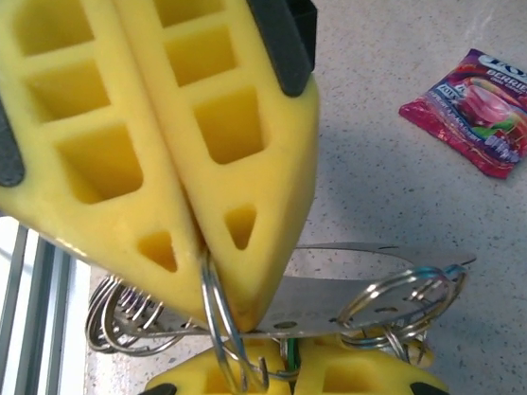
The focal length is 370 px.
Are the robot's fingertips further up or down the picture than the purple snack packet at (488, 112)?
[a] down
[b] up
a
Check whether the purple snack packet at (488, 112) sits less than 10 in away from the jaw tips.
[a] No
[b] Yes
a
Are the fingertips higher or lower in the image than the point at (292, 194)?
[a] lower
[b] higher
a
